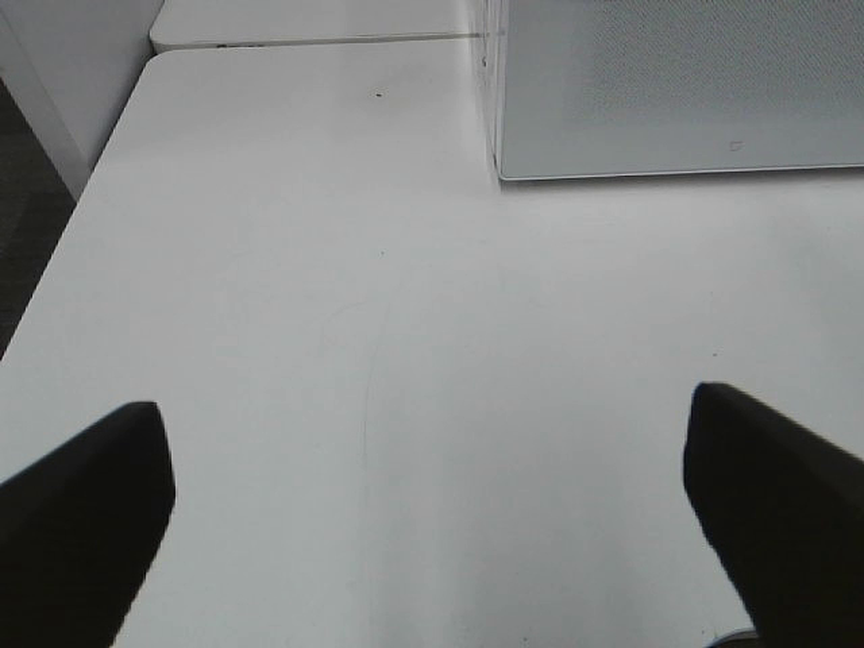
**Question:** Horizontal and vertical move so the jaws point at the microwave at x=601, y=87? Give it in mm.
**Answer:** 126 to the right, 42 up

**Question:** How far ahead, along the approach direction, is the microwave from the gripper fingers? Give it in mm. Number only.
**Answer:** 387

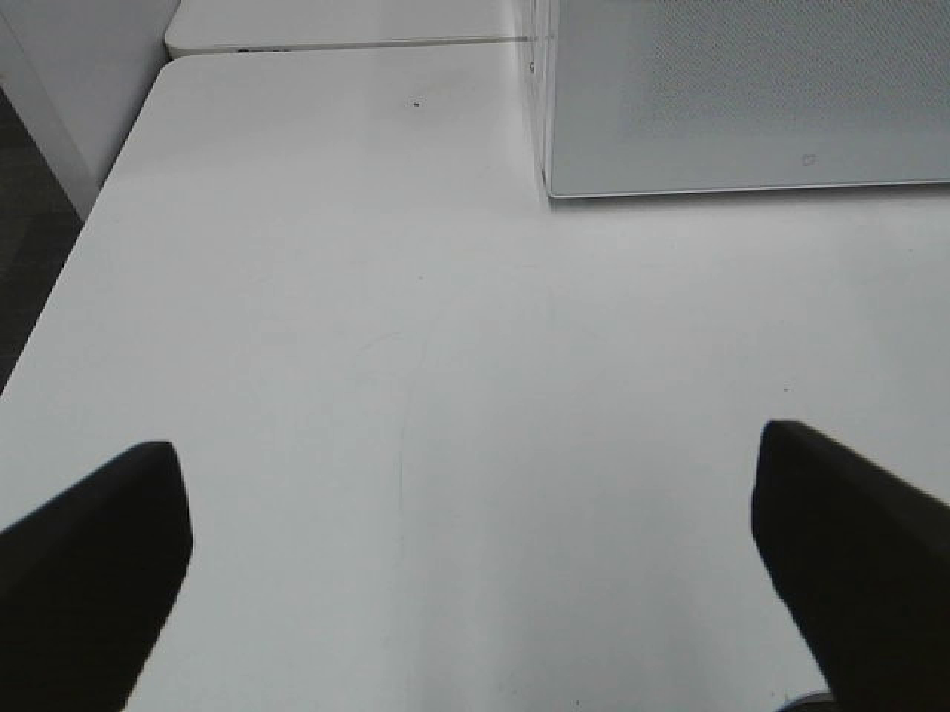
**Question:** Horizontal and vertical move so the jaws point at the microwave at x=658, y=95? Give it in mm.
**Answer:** 124 to the right, 42 up

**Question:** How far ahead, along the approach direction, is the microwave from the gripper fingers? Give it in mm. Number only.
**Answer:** 387

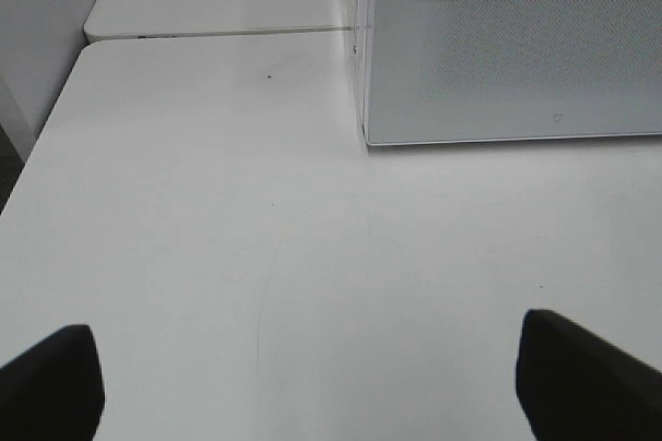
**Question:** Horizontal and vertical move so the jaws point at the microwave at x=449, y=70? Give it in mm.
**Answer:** 126 to the right, 42 up

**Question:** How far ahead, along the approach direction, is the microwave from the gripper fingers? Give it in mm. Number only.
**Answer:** 387

